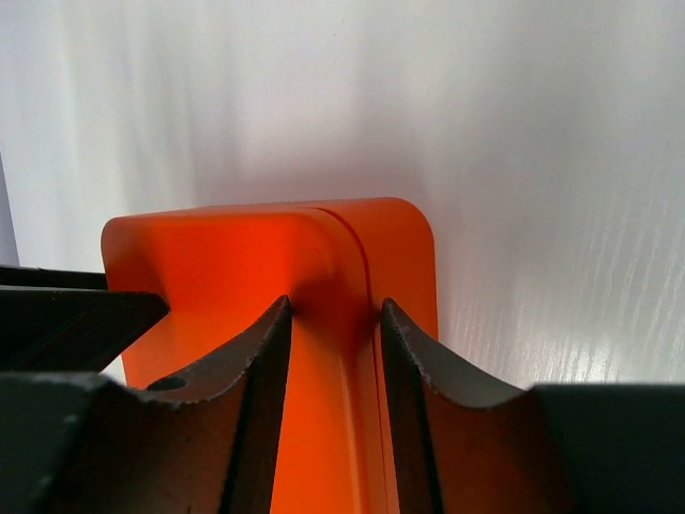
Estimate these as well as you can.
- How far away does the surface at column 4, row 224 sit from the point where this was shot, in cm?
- It's roughly 56 cm from the lens.
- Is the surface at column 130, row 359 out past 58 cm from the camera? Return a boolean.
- False
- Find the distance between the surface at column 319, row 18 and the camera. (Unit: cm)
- 19 cm or so.
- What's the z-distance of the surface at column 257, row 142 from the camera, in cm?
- It's roughly 23 cm from the lens.
